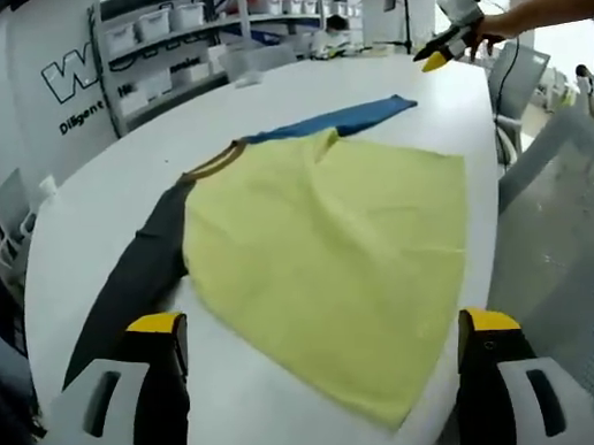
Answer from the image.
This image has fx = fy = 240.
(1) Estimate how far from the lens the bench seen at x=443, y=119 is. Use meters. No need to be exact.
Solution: 0.44 m
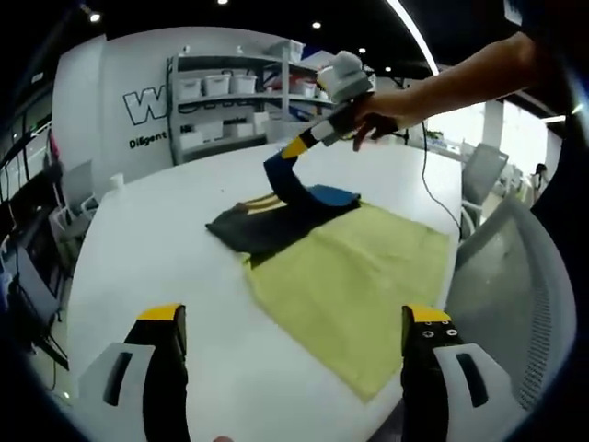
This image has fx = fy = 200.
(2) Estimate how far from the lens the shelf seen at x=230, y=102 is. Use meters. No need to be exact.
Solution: 2.39 m
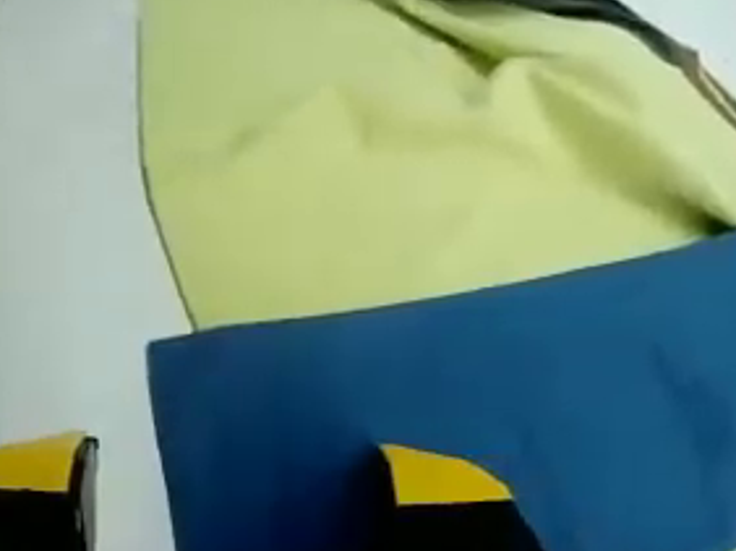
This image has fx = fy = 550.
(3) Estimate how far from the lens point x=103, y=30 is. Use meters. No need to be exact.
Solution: 0.22 m
